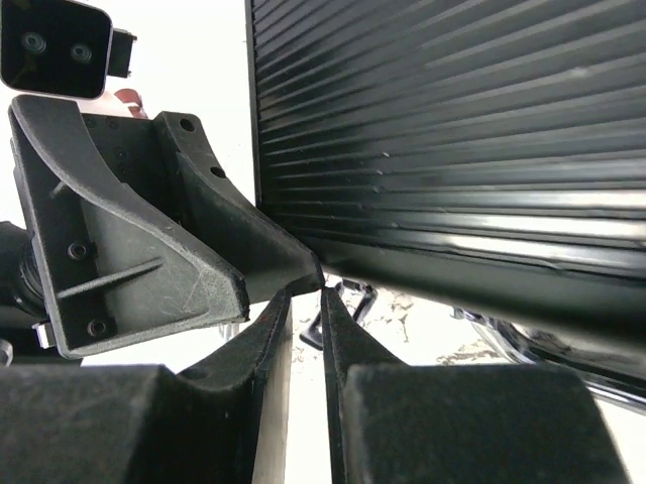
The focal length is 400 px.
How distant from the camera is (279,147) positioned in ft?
0.506

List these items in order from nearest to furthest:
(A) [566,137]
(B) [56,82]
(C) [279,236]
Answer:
(A) [566,137] → (C) [279,236] → (B) [56,82]

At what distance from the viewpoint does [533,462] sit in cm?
2.9

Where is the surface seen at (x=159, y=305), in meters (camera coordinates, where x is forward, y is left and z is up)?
(0.132, 0.055, -0.020)

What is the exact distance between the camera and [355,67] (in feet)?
0.372

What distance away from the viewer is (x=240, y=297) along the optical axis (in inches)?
4.50

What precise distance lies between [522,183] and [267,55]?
114 millimetres

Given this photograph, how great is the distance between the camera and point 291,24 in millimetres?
136

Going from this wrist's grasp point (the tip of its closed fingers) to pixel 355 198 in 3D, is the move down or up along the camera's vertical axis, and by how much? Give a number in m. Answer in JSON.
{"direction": "up", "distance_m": 0.034}

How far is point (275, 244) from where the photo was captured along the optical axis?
0.148 m

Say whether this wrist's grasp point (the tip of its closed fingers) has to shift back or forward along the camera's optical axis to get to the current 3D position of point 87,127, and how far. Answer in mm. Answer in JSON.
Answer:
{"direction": "forward", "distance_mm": 24}

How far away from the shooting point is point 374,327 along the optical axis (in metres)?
0.219

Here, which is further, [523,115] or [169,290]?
[169,290]

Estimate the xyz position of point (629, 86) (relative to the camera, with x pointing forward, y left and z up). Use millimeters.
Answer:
(63, -49, 25)

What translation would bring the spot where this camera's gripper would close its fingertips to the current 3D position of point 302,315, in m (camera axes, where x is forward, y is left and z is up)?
(0.132, 0.010, -0.031)

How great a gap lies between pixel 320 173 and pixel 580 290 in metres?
0.084

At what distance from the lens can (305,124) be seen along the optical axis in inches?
5.42

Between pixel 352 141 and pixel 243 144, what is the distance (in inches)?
8.99

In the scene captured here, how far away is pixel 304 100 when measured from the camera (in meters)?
0.137

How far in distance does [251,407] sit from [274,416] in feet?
0.080

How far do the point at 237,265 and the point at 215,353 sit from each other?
7.5 cm

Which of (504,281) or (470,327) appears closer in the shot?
(504,281)

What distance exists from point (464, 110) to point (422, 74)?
1.6 centimetres

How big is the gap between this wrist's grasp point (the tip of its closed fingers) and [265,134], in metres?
0.068

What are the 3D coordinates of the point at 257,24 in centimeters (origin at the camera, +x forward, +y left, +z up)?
(15.7, 2.7, 8.8)

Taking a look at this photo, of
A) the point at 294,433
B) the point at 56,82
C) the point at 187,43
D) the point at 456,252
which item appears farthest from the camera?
the point at 187,43

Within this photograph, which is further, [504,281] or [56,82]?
[56,82]
